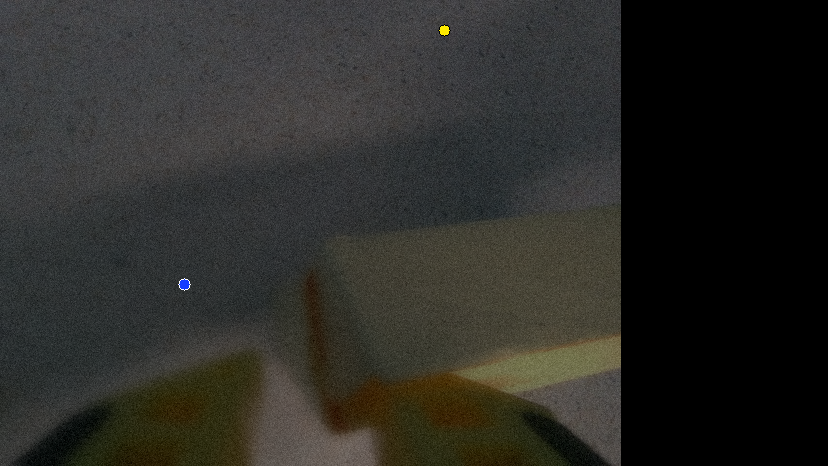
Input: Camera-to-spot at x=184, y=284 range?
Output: 18.5 centimeters
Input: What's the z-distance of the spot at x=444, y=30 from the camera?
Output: 24.9 centimeters
